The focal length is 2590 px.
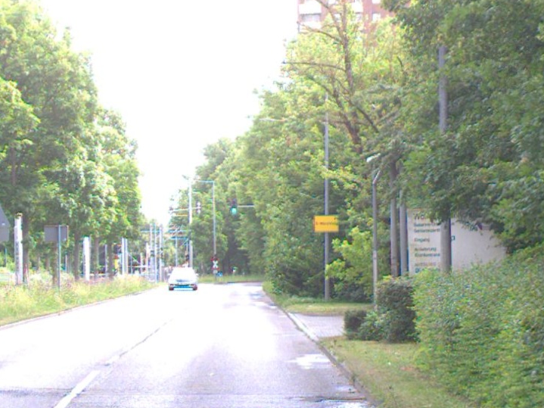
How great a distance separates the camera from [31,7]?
74002 mm

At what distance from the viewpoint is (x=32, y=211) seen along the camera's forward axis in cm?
7473

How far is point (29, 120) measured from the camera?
64.6 meters

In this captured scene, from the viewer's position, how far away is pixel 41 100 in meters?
63.7

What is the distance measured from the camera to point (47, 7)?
7310cm

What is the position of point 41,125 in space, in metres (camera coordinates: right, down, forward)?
(-5.67, -1.92, 63.63)

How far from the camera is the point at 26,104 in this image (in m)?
63.2

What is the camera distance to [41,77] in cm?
7322

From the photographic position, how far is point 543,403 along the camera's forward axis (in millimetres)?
21898

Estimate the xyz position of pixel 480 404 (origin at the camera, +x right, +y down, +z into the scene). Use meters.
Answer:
(2.07, 1.99, 25.83)

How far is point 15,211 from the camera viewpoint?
2984 inches
